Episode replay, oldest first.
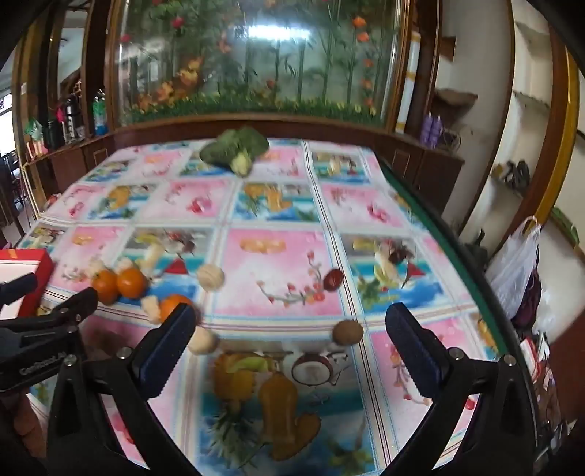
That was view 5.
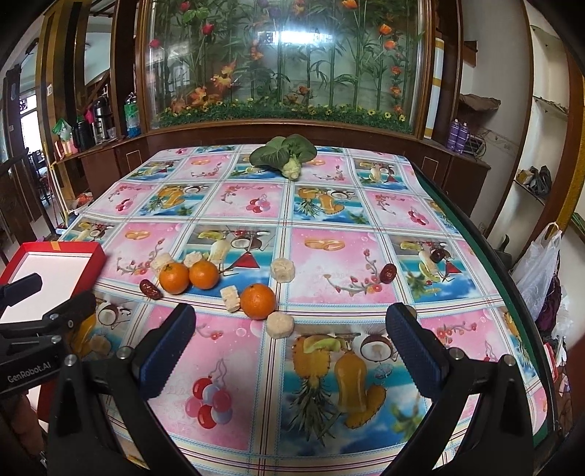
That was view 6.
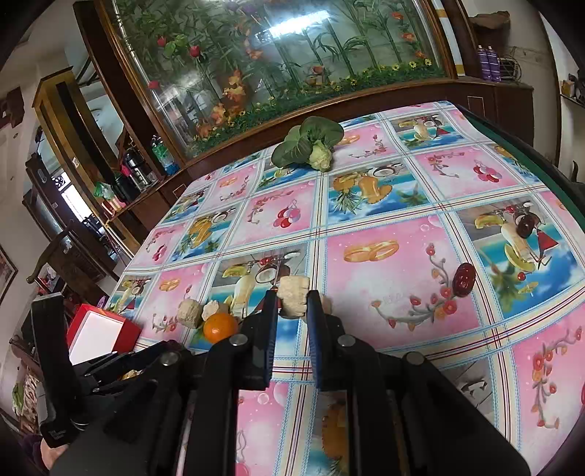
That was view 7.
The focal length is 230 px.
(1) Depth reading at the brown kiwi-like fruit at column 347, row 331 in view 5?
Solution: It's roughly 6.7 in from the lens.
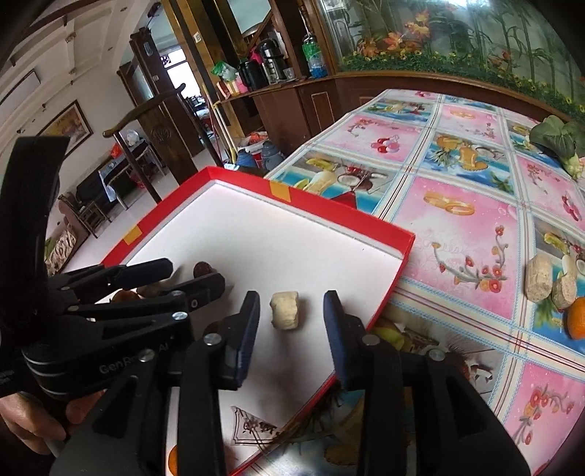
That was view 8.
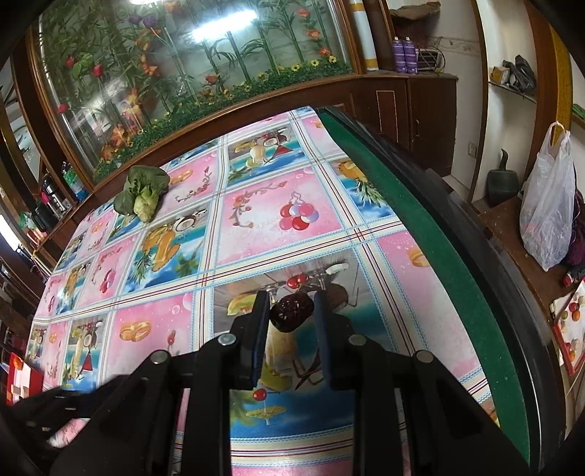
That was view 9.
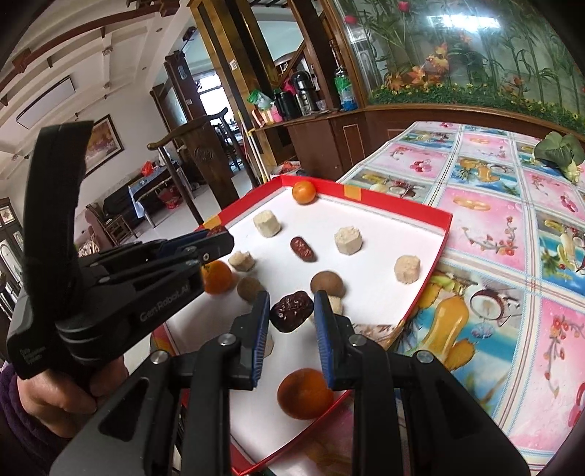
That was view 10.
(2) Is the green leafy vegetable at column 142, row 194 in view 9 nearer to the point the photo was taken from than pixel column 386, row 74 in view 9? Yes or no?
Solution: yes
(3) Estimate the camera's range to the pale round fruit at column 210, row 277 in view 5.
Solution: 7.9 in or so.
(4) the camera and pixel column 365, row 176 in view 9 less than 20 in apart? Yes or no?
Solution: yes
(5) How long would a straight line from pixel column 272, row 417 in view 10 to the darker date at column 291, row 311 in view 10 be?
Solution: I'd say 3.0 in.
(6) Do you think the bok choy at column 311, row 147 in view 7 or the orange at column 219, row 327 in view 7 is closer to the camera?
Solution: I'd say the orange.
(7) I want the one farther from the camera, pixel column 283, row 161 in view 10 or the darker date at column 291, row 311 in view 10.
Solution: It's pixel column 283, row 161 in view 10.
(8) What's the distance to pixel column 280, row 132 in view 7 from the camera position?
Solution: 44.1 in or so.
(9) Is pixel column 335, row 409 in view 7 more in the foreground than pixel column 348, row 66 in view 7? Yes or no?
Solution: yes
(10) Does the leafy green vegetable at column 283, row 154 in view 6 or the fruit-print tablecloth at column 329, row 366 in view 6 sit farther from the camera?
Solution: The leafy green vegetable lies farther out.
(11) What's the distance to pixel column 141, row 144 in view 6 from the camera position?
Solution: Somewhere near 45.0 in.
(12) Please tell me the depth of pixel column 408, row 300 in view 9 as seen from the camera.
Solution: Roughly 5.2 in from the viewpoint.
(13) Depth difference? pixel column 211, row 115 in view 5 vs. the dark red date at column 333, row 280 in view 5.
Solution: By about 33.0 in.
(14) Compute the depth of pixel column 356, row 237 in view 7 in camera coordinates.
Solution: Looks like 8.7 in.
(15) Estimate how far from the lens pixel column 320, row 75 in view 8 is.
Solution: That's 42.0 in.
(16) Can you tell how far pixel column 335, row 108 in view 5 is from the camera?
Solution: 45.4 in from the camera.
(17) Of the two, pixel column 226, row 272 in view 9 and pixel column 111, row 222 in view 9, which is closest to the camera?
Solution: Pretty sure it's pixel column 226, row 272 in view 9.
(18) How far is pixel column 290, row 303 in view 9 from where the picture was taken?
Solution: 4.7 in or so.
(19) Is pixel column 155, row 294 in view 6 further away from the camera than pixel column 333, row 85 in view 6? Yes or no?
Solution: no
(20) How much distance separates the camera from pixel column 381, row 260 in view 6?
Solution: Somewhere near 10.8 in.
